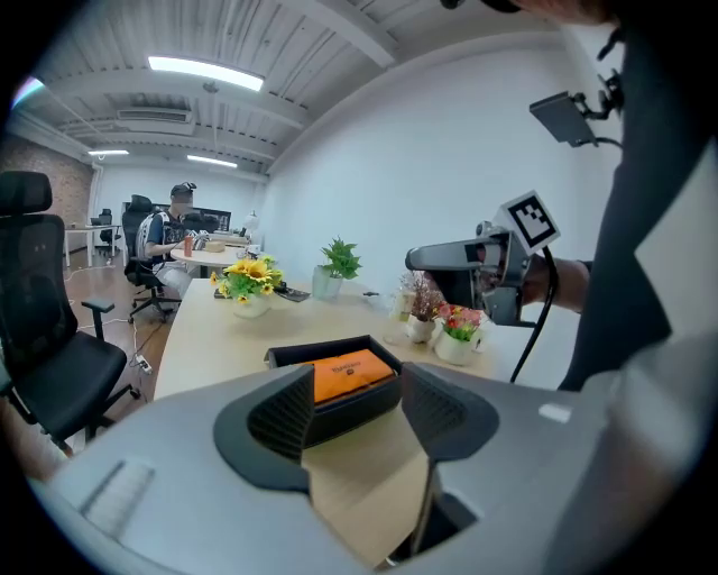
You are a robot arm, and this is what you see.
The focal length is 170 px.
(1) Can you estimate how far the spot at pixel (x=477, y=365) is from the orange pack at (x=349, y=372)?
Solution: 0.466 m
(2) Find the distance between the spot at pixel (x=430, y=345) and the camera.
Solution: 0.535 m
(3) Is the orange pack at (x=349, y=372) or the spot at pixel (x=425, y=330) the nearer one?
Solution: The orange pack at (x=349, y=372)
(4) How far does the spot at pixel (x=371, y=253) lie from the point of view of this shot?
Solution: 1.304 m
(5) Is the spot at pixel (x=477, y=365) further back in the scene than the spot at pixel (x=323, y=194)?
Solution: No
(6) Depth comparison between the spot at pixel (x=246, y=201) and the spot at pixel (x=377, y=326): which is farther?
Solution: The spot at pixel (x=246, y=201)
